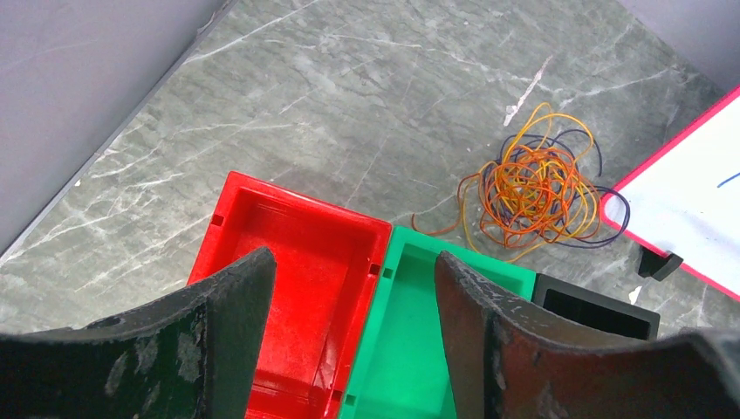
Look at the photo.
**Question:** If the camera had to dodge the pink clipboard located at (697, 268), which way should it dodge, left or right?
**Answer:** Left.

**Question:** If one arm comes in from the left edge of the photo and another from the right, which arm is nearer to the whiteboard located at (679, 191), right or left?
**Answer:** Right.

